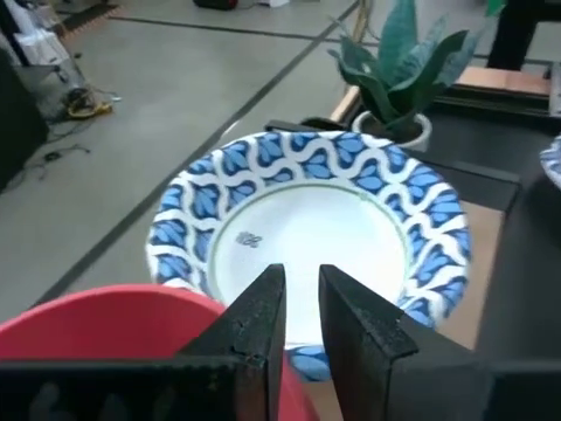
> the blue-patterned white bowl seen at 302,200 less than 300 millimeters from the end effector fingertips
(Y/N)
Y
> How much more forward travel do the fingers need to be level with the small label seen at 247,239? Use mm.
154 millimeters
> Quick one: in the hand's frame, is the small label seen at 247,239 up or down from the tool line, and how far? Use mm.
55 millimeters down
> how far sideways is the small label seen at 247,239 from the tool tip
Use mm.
25 millimeters left
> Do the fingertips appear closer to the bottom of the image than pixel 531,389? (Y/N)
N
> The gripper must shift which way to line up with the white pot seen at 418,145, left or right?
right
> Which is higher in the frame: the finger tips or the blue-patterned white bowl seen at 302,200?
the blue-patterned white bowl seen at 302,200
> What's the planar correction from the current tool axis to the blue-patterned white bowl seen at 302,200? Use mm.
16 millimeters right, then 33 millimeters down
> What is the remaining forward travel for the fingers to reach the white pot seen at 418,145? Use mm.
380 millimeters
